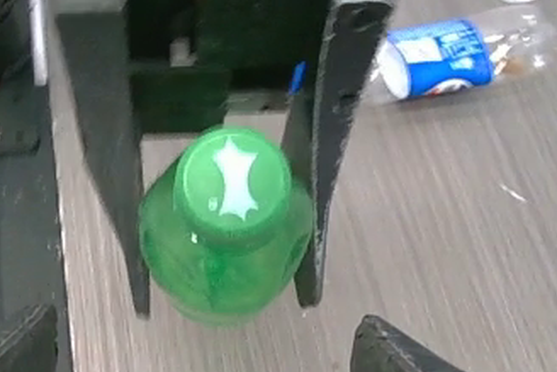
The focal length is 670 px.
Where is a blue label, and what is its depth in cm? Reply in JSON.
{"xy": [432, 58], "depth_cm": 54.7}
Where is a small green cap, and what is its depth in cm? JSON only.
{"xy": [235, 184], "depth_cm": 16.3}
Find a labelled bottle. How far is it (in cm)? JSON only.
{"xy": [500, 45], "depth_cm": 56.0}
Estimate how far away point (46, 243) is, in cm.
50.6
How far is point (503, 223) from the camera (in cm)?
53.6
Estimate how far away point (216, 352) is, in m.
0.481
